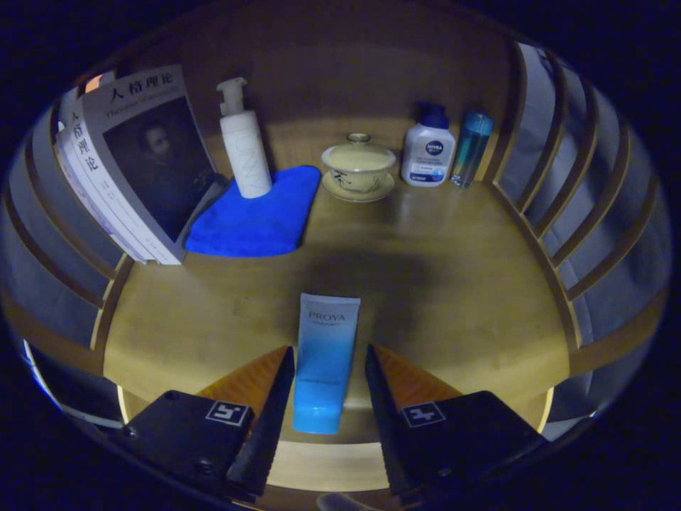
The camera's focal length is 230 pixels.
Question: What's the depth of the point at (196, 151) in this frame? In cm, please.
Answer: 21.8 cm

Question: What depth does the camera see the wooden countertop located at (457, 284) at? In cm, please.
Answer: 18.0 cm

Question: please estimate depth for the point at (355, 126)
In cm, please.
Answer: 22.7 cm

